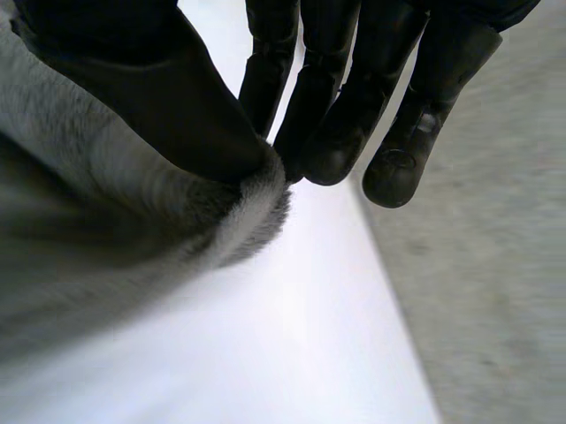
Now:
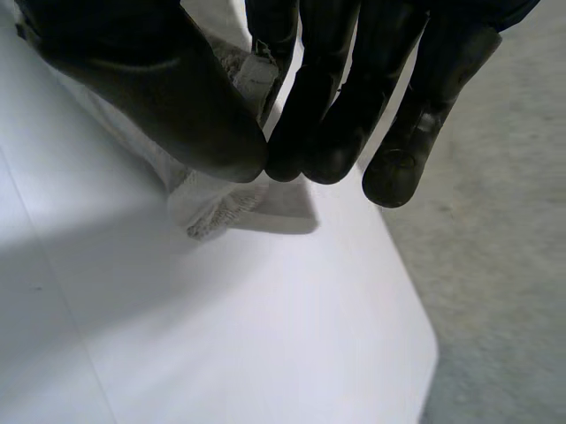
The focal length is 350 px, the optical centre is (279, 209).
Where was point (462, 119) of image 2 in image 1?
[514, 273]
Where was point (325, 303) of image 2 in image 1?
out of view
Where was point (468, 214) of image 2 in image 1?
[517, 375]
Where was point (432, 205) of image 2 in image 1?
[475, 356]
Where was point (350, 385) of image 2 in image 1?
out of view
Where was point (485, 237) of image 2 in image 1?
[538, 406]
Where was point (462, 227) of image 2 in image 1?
[510, 389]
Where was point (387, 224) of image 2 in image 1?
[423, 366]
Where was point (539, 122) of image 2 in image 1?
out of view
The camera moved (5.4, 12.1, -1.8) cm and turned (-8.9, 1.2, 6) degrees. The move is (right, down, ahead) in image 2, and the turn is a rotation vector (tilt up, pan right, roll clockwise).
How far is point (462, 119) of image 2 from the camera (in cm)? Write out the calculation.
In image 1: (514, 273)
Lens distortion: small
With the camera's turn undone = (514, 273) rotated by (8.9, -1.2, -6) degrees = (504, 194)
Parallax in y = 194 - 119 = 75 px
Pixels from centre = 194 - 209 = -15 px
Depth = (focal length × move down - pixels from centre × move ahead) / parallax = (350 × 12.1 - (-15) × (-1.8)) / 75 = (4235 - 27) / 75 = 4208 / 75 = 56.1 cm
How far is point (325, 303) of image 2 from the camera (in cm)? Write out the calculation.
In image 1: out of view, so can't triangulate
Depth by eye ≈ 41.6 cm
